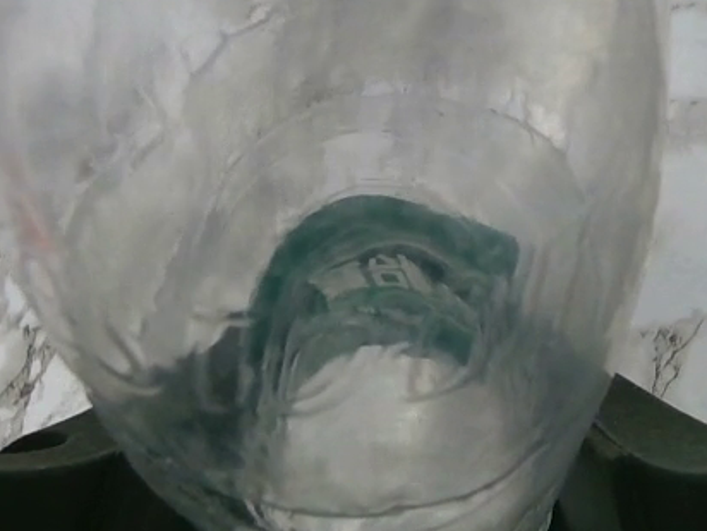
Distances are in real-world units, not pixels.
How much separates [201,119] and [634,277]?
19.6cm

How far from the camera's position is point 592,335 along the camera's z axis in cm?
25.4

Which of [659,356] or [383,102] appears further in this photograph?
[383,102]

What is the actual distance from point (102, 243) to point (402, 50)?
0.16 metres

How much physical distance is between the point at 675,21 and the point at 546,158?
0.08 meters

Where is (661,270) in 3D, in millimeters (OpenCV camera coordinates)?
(119, 2, 249)

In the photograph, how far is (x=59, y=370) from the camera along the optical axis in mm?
316

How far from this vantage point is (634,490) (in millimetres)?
61

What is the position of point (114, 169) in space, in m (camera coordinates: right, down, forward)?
(-0.107, -0.044, 0.312)

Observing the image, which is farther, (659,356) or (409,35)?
(409,35)

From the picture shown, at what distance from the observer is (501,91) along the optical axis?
0.879 feet

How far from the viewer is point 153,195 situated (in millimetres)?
309

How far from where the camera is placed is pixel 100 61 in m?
0.32

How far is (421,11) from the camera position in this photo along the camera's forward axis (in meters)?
0.28

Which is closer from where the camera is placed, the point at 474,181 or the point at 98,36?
the point at 474,181

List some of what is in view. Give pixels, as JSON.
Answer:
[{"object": "clear bottle", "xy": [304, 153]}]

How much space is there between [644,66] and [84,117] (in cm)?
24.7

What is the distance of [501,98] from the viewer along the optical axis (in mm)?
268
